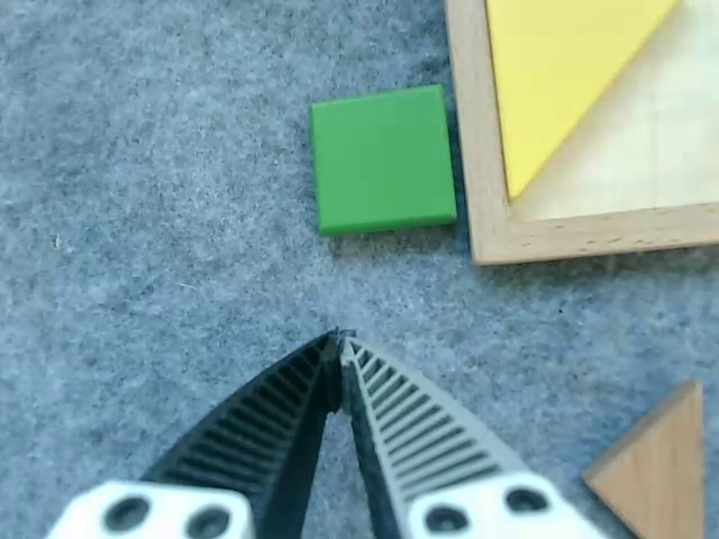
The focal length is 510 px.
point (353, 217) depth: 4.9in
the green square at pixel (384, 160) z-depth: 4.9in
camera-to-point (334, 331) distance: 5.1in
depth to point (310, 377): 4.4in
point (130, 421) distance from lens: 5.4in
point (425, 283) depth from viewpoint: 5.1in
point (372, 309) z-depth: 5.1in
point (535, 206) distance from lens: 4.9in
